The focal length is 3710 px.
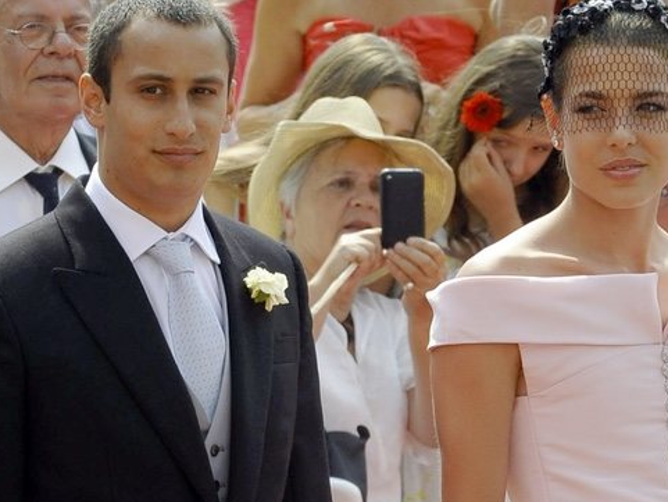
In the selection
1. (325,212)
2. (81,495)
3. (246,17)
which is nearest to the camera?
(81,495)

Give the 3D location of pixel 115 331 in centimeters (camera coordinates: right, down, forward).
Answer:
(-39, 14, 663)

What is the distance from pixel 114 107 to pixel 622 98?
3.24 feet

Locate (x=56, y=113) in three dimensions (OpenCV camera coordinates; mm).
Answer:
(-661, -327, 8840)

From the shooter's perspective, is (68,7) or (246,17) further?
(246,17)

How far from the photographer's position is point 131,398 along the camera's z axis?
6597 millimetres

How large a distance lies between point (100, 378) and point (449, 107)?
4.88 meters

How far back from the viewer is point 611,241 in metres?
7.32

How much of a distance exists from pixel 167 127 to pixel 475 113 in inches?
166

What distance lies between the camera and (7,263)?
21.8 feet

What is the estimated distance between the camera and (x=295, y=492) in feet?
23.8

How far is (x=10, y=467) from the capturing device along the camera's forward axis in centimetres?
647

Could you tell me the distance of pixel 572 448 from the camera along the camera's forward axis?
704 cm

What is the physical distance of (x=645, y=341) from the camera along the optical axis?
23.5ft

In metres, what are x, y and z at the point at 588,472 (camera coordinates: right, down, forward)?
(0.48, 0.42, 7.03)

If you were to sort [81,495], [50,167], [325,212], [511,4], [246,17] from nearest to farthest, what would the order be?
[81,495]
[50,167]
[325,212]
[511,4]
[246,17]

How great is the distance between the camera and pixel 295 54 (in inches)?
507

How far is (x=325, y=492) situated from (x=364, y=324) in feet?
9.34

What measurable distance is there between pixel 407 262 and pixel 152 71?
96.5 inches

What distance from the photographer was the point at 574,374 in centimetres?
706

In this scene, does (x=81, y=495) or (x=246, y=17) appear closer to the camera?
(x=81, y=495)

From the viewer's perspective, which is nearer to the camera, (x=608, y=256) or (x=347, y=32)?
(x=608, y=256)

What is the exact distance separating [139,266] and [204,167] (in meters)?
0.23
